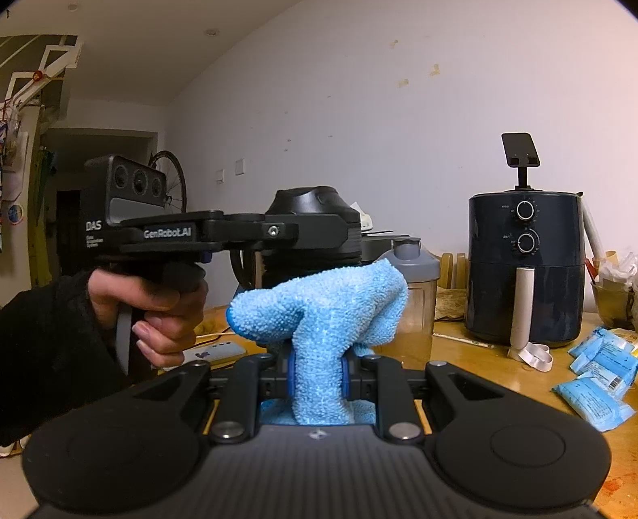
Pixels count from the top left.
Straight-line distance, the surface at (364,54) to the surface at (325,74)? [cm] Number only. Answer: 22.0
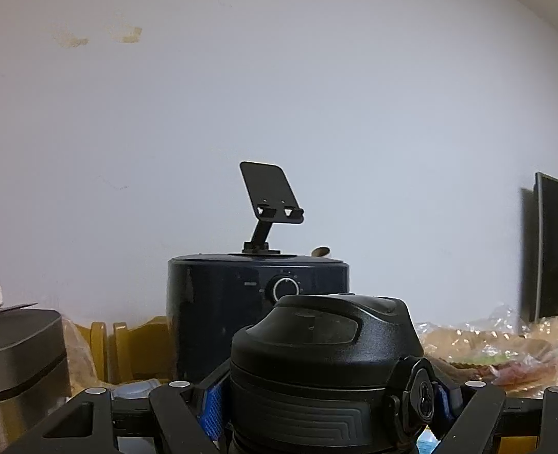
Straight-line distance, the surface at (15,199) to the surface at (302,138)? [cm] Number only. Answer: 71.4
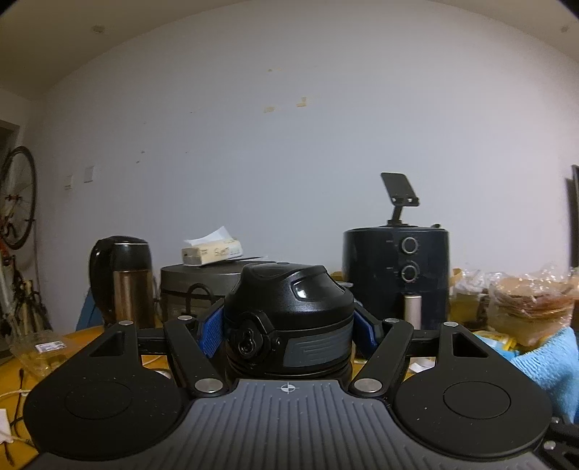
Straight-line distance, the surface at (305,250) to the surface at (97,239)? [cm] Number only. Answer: 106.5
